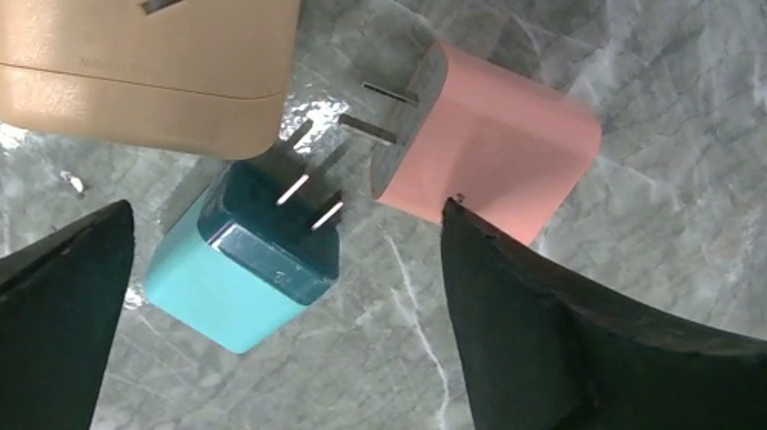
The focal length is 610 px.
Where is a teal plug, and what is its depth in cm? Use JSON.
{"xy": [248, 258], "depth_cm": 16.2}
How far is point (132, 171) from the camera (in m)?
0.183
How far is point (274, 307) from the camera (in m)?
0.170
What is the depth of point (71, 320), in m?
0.113
